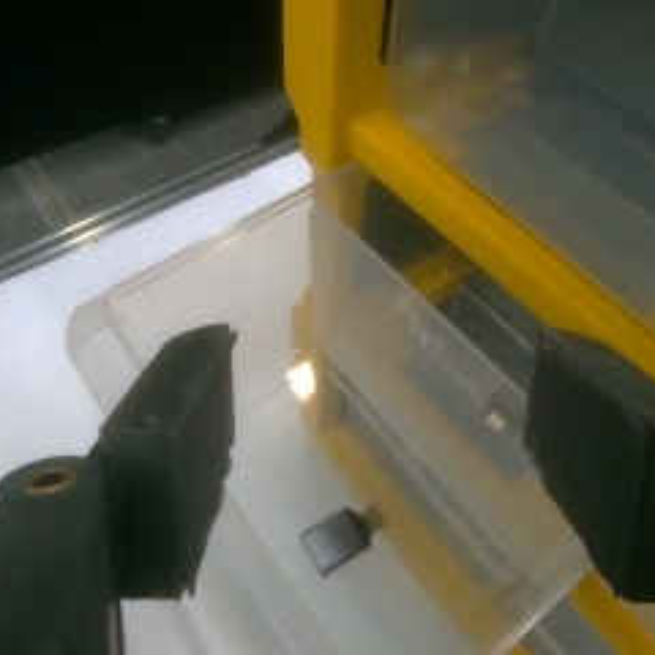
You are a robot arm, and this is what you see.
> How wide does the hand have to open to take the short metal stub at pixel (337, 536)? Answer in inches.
approximately 0.5 in
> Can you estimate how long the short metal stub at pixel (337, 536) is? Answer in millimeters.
approximately 25 mm
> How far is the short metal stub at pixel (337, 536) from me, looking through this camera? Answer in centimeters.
approximately 18.5 cm
